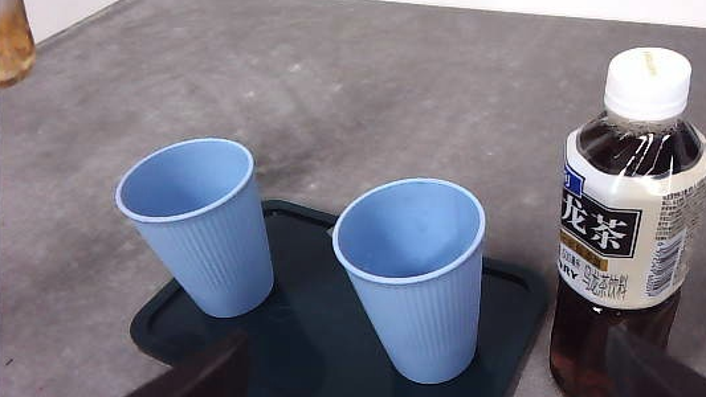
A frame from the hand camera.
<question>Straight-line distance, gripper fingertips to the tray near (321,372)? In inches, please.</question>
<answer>approx. 10.9in</answer>
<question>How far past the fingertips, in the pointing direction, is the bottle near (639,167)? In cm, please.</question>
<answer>approx. 11.8cm</answer>
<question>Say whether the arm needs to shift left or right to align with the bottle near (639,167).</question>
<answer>right</answer>
